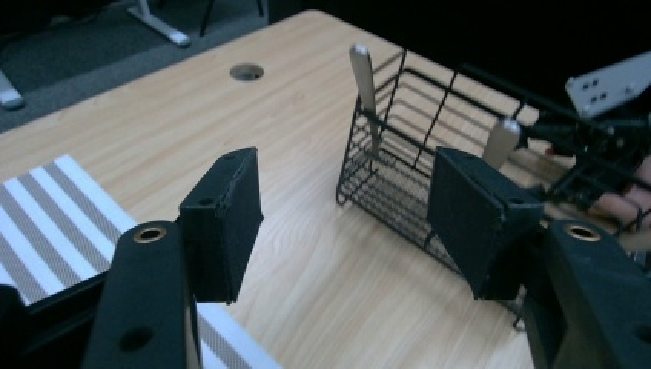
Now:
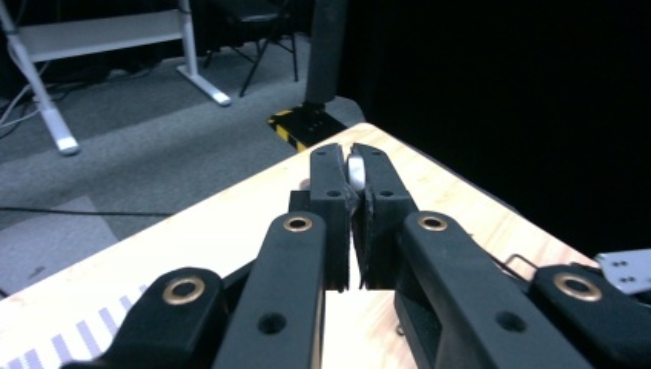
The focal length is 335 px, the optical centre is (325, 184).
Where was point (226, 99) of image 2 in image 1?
[185, 39]
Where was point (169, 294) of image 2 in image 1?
on the gripper
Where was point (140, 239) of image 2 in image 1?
[26, 130]
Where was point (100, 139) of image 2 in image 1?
[48, 90]
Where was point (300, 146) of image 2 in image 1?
hidden
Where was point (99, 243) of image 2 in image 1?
hidden
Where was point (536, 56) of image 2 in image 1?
out of view
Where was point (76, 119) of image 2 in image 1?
[17, 71]
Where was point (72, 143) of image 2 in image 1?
[15, 96]
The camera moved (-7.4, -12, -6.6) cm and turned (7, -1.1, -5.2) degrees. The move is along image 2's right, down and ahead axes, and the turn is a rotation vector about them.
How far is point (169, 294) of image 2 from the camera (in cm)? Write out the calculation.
In image 1: it moves with the camera, so can't triangulate
Depth ≈ 5.8 cm
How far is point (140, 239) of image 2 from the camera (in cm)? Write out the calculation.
In image 1: (26, 130)
Lens distortion: small
Without the rotation = (26, 130) rotated by (-7, 1.1, 5.2) degrees = (46, 146)
Disparity in x = 46 − 140 = -94 px
Pixels from centre = 46 − 325 = -279 px
Depth = (focal length × move right − pixels from centre × move ahead) / disparity = (335 × (-7.4) − (-279) × (-6.6)) / (-94) = (-2479 − 1841.4) / (-94) = -4320.4 / (-94) = 46.0 cm
